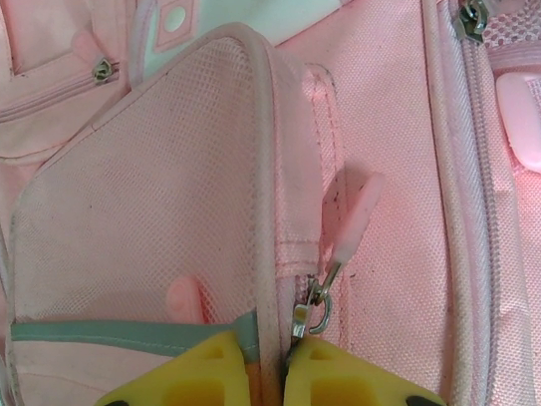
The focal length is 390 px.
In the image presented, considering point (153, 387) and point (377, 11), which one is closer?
point (153, 387)

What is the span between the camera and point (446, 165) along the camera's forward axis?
12.7 centimetres

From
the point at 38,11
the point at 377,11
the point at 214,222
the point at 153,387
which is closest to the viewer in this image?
the point at 153,387

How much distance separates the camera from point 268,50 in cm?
10.7

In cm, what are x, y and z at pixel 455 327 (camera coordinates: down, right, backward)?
(3.8, 5.6, -11.8)

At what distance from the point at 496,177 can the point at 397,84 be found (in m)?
0.04

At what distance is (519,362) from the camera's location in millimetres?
125

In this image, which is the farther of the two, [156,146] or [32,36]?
[32,36]

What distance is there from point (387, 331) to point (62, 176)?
15.3 cm

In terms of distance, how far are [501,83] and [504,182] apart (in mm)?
33

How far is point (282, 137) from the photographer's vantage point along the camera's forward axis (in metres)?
0.10

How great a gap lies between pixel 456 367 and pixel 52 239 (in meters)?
0.17

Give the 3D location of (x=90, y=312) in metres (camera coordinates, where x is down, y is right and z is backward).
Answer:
(0.045, -0.074, -0.155)

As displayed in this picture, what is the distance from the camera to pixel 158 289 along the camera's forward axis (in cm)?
13.1

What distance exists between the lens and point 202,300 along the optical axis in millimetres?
116

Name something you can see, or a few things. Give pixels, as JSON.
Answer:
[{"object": "mesh pocket", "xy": [137, 223]}]

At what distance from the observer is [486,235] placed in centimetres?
12.6

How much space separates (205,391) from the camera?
0.227 ft
